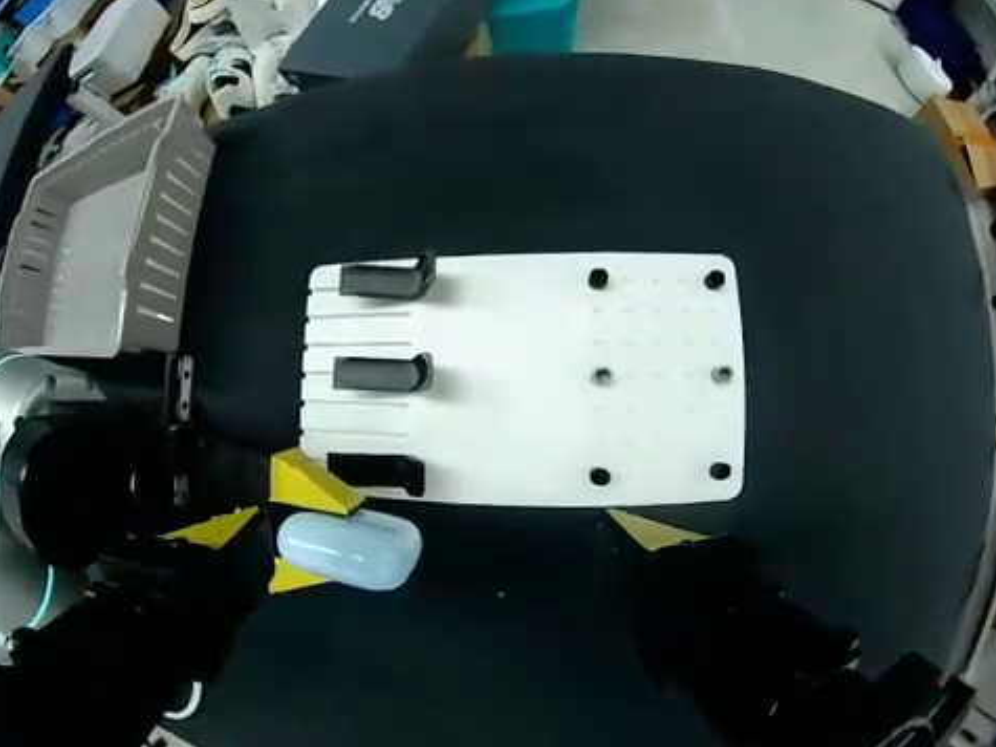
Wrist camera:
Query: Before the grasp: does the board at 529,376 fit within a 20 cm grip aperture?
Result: Yep
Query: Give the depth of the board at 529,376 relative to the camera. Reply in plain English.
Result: 26.7 cm.
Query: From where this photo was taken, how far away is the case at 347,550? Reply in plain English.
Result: Roughly 14.6 cm.
